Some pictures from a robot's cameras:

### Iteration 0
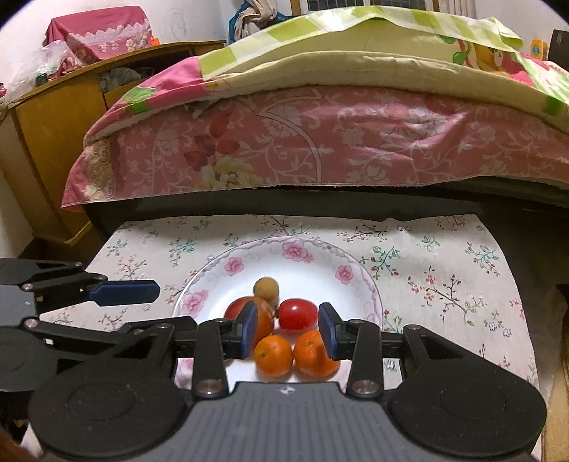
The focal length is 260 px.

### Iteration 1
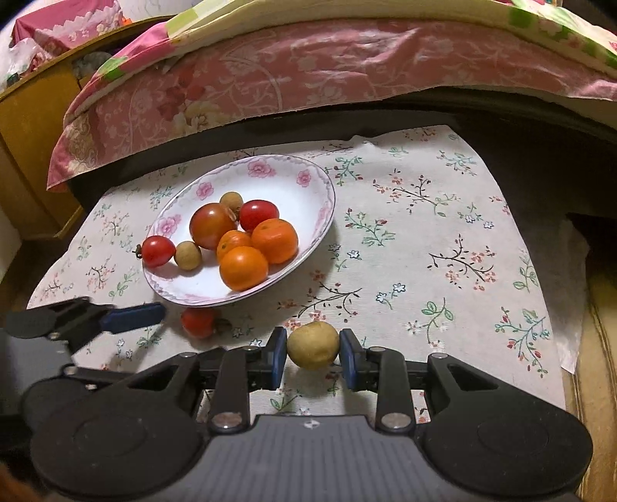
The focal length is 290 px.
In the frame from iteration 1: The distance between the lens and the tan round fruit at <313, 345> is 5.1 inches.
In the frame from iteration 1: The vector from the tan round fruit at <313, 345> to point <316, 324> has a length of 0.4 inches.

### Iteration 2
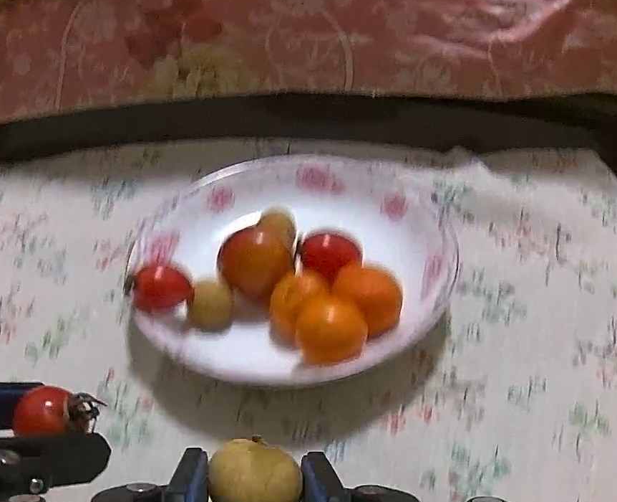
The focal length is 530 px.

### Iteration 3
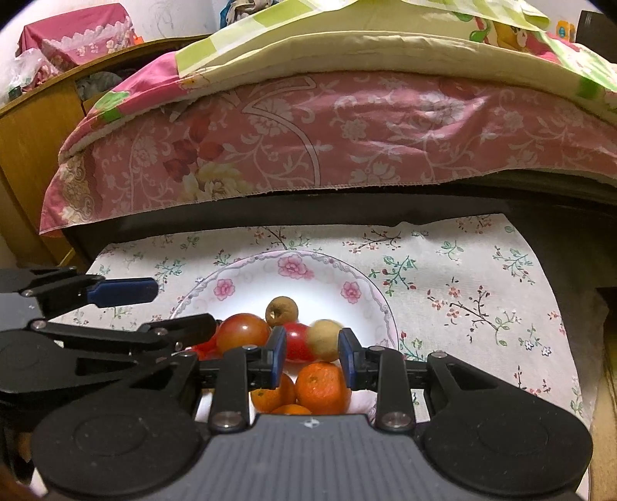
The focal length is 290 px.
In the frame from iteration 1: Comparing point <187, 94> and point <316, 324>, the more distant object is point <187, 94>.
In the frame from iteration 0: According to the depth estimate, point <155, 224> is 15.0 inches from the camera.
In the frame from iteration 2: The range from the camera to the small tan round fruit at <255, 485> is 4.8 inches.
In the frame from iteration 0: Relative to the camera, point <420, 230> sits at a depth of 10.9 inches.
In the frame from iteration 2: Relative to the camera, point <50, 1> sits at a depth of 15.1 inches.
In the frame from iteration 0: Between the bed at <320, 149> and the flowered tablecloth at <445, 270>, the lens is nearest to the flowered tablecloth.
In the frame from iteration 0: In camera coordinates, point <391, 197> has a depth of 11.1 inches.
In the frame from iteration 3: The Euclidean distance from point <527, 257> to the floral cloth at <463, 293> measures 3.6 inches.
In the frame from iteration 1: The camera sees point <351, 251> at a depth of 9.0 inches.
